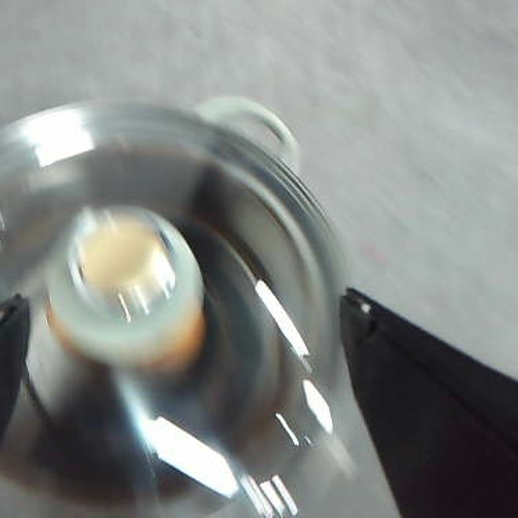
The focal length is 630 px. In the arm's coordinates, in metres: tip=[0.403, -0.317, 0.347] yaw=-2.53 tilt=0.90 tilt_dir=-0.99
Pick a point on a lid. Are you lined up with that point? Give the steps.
Lid: at (167, 243)
Going straight down, the gripper lands at: (174, 486)
Gap right in the image ≈ -0.005 m
Gap up in the image ≈ 0.082 m
Image right, in the arm's axes = (cos(yaw), sin(yaw)) = (cos(-2.53), sin(-2.53)) = (-0.819, -0.574)
Image up, in the arm's axes = (-sin(yaw), cos(yaw)) = (0.574, -0.819)
Move = gap right × image right + gap up × image up = -0.005 × (-0.819, -0.574) + 0.082 × (0.574, -0.819) = (0.051, -0.064) m
Goal = tip + move = (0.403, -0.317) + (0.051, -0.064) = (0.454, -0.381) m
Distance to move = √(0.051² + (-0.064)²) = 0.082 m
Lined up (within 0.02 m)? 0.082 ≥ 0.02, so no
